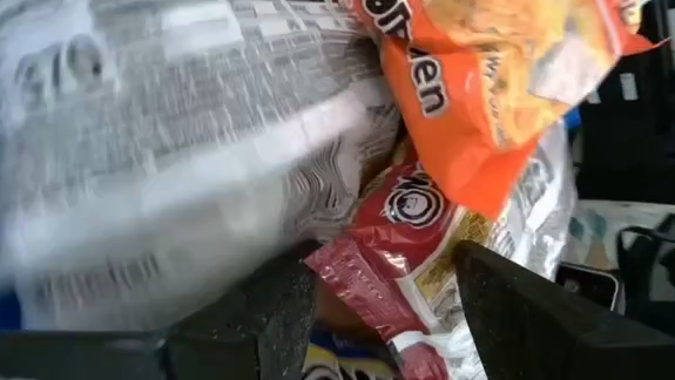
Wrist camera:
(1) What depth would a depth sensor at the camera report for the red-and-white packet at pixel (376, 249)?
(1) 20.4 cm
(2) 9.3 cm
(3) 30.2 cm
(4) 13.7 cm
Solution: (2) 9.3 cm
(2) How far are the orange packet at pixel (501, 54) and the red-and-white packet at pixel (376, 249) from each other?
(1) 5.8 cm
(2) 17.4 cm
(3) 10.0 cm
Solution: (1) 5.8 cm
(3) Please estimate how far pixel (256, 144) lies from pixel (454, 6).
(1) 1.3 cm
(2) 3.6 cm
(3) 2.2 cm
(4) 5.9 cm
Solution: (4) 5.9 cm
